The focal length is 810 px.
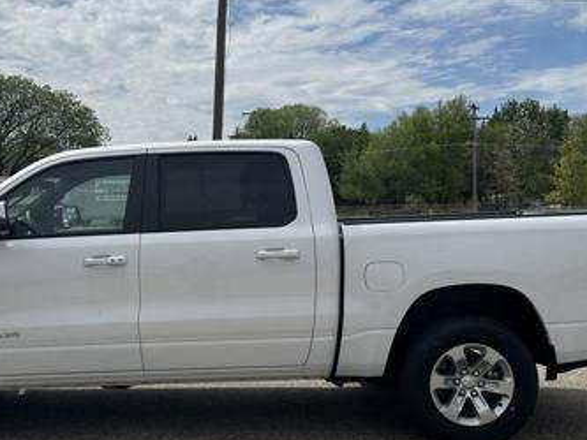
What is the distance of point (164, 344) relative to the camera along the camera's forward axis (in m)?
4.92

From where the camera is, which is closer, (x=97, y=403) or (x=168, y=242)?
(x=168, y=242)

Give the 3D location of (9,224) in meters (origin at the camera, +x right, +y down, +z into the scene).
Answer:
(-1.71, 0.02, 4.76)

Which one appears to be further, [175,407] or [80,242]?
[175,407]

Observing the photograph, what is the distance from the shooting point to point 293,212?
5.13 meters

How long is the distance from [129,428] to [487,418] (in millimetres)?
2362

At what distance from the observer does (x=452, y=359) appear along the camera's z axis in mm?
5166

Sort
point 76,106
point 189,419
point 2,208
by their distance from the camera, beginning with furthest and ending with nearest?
point 76,106 → point 189,419 → point 2,208

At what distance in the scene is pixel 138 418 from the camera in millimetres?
5791

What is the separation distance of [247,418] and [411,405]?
1327 millimetres

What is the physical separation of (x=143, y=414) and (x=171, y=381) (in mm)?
968

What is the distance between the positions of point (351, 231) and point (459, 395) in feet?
4.03

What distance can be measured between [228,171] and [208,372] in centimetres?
128

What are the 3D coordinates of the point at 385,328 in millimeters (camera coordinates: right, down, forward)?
(561, 675, 5120)

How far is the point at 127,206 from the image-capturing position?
5036 millimetres

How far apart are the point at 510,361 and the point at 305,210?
156cm

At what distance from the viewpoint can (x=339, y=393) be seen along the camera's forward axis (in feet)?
22.1

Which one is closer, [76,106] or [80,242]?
[80,242]

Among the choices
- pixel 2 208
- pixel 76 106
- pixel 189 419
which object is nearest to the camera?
pixel 2 208

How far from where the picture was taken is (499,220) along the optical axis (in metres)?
5.29

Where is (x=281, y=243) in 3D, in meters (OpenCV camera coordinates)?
(-0.08, 0.15, 5.00)

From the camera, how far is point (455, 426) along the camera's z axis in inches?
202

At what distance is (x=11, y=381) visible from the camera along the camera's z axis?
488 cm
